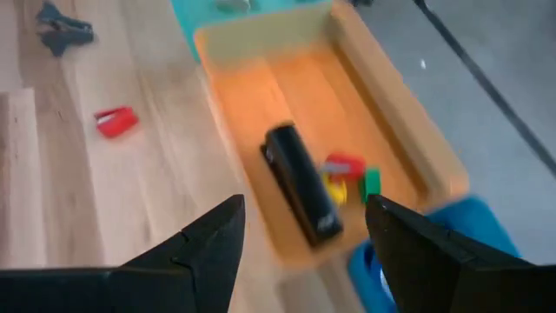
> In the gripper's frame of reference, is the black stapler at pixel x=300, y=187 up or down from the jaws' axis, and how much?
The up/down offset of the black stapler at pixel x=300, y=187 from the tool axis, in the end effector's frame, is 5.9 centimeters down.
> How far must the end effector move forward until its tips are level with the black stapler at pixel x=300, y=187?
The forward offset of the black stapler at pixel x=300, y=187 from the gripper's fingertips along the gripper's pointing direction is 13.1 centimeters.
